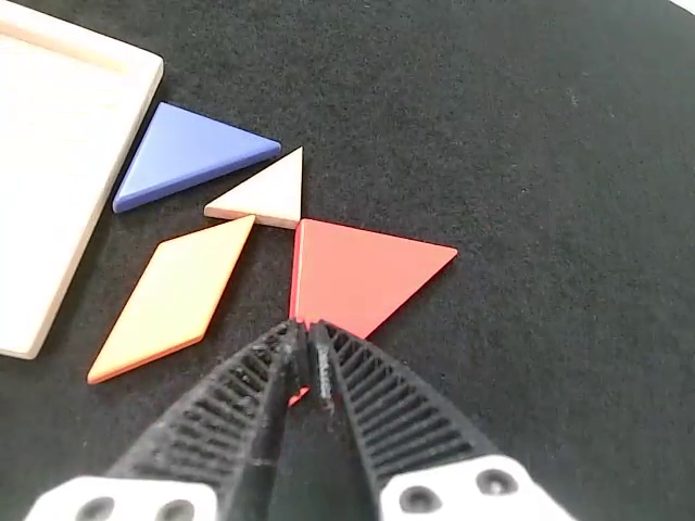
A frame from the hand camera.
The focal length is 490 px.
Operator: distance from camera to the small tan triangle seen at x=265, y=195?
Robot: 7.2 inches
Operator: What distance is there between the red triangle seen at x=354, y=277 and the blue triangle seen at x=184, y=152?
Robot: 3.0 inches
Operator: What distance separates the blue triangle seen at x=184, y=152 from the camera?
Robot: 6.9 inches
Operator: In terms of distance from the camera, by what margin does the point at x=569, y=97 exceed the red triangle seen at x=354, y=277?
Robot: 3.6 inches
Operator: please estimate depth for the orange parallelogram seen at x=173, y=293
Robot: 6.2 inches
